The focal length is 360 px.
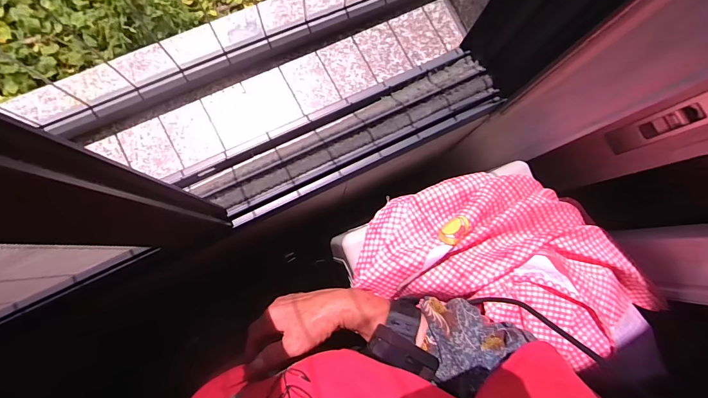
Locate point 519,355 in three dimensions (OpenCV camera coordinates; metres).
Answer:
(0.134, 0.127, 0.289)

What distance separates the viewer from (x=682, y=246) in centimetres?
41.4

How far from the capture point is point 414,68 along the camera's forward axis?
0.516 m

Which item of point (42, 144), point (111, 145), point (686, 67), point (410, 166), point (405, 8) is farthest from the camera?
point (410, 166)

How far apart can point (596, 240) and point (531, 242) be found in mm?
86

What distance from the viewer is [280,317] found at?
38.7cm

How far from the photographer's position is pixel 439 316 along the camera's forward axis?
383 mm

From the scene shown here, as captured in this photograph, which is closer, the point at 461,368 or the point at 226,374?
the point at 461,368

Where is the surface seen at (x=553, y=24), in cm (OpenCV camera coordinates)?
(21.2, -18.5, 38.1)

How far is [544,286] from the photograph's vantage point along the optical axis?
416mm

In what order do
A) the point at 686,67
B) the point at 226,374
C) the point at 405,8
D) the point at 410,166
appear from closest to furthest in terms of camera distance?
the point at 686,67, the point at 226,374, the point at 405,8, the point at 410,166

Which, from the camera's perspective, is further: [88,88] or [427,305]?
[88,88]

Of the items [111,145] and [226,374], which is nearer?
[226,374]

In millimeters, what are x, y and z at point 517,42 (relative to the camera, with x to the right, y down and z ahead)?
(198, -189, 435)

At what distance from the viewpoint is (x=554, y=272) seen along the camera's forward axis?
421mm

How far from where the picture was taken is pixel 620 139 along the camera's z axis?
46.7 cm

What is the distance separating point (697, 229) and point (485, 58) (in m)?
0.320

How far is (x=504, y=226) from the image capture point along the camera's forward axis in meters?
0.421

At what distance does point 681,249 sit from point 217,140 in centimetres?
59.2

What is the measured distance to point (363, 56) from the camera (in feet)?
1.738

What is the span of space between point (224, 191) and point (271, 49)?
206mm

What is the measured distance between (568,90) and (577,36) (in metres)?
0.064

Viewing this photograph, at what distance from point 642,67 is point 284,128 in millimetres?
393
